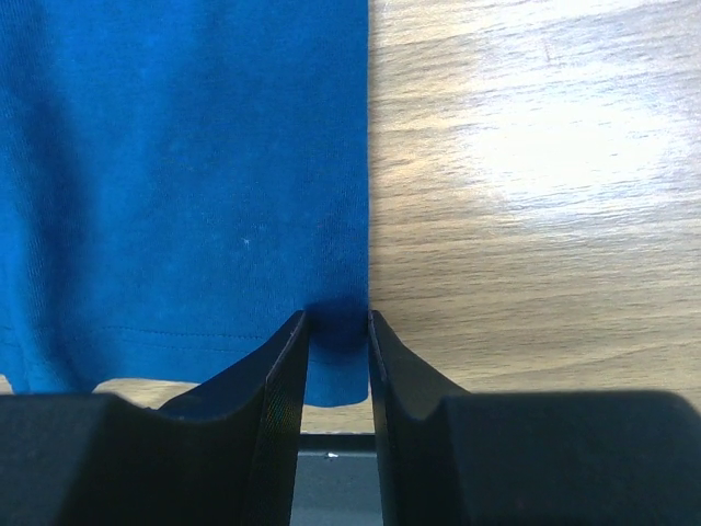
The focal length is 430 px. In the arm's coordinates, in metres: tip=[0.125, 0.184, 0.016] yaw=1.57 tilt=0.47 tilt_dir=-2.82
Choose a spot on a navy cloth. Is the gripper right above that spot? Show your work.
Navy cloth: at (183, 137)
Spot straight below the gripper: (336, 322)
Gap right in the image ≈ -0.045 m
Gap up in the image ≈ 0.061 m
Image right, in the arm's axes = (cos(yaw), sin(yaw)) = (cos(1.57), sin(1.57)) = (0.001, 1.000)
Image up, in the arm's axes = (-sin(yaw), cos(yaw)) = (-1.000, 0.001)
Move = gap right × image right + gap up × image up = -0.045 × (0.001, 1.000) + 0.061 × (-1.000, 0.001) = (-0.061, -0.045) m
Target = tip + move = (0.125, 0.184) + (-0.061, -0.045) = (0.064, 0.139) m
Length of the move = √((-0.061)² + (-0.045)²) = 0.076 m
Lined up (within 0.02 m)? 0.076 ≥ 0.02, so no
